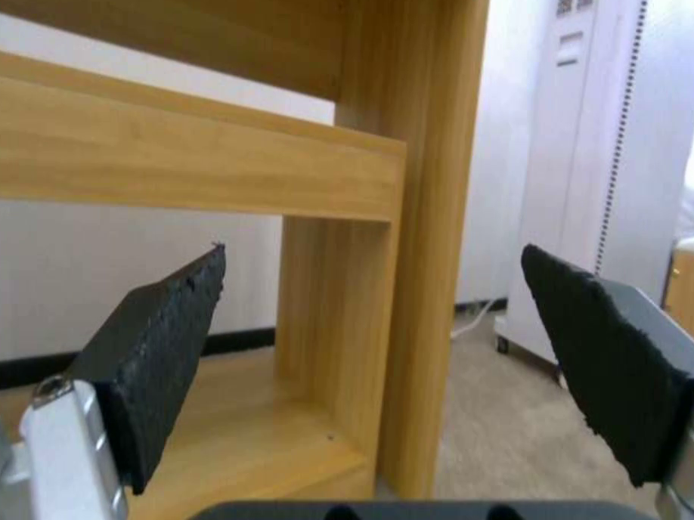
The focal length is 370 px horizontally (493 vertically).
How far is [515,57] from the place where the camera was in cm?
168.2

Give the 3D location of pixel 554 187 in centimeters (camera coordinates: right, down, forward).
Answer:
(68.5, -17.9, 120.6)

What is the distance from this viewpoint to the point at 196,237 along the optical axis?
101.2 centimetres

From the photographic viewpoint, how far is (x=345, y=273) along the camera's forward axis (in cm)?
66.7

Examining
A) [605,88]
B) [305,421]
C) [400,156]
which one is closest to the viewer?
[400,156]

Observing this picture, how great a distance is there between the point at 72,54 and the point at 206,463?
754 mm

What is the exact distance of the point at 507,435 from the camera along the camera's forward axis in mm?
926

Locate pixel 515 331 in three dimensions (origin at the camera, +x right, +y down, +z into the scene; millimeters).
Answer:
(619, 197, 1347)

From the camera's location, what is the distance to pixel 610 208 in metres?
1.083

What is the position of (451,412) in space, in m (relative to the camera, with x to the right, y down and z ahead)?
(0.284, 0.309, 0.993)

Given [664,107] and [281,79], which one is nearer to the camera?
[281,79]

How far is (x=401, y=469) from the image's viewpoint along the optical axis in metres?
0.689

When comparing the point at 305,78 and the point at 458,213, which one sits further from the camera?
the point at 305,78

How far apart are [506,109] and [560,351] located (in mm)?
1817

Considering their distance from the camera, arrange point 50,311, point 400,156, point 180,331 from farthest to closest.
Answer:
point 50,311
point 400,156
point 180,331

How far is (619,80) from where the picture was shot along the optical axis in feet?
3.412

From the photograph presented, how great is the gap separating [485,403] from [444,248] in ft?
2.010

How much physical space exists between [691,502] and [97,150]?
428 millimetres

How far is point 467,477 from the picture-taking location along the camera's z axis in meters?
0.772

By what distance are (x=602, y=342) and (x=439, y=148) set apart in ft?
1.768

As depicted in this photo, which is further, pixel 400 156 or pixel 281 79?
pixel 281 79

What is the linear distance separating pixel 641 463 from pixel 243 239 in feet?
3.534

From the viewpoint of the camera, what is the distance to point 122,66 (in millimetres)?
875
